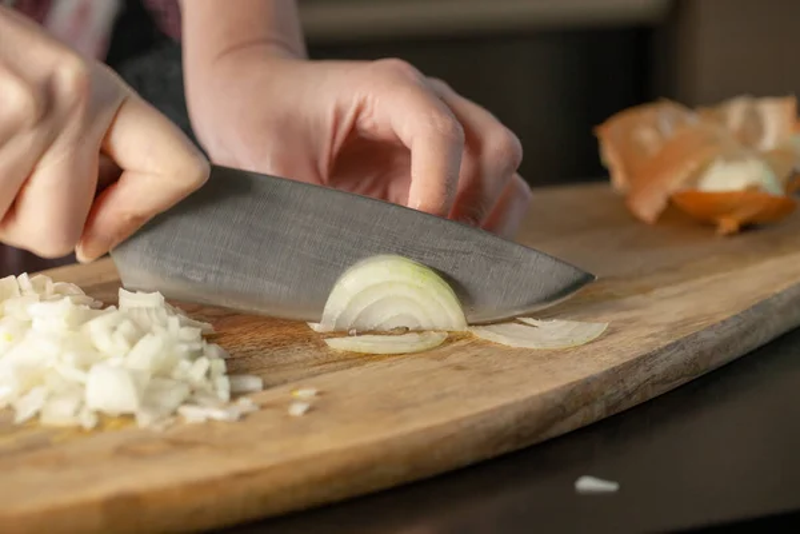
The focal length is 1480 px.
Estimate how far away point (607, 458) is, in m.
0.514
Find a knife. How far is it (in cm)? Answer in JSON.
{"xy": [319, 246], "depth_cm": 59.4}
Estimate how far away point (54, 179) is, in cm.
53.7
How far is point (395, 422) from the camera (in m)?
0.507
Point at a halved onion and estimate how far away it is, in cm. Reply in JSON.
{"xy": [391, 299], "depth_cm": 58.3}
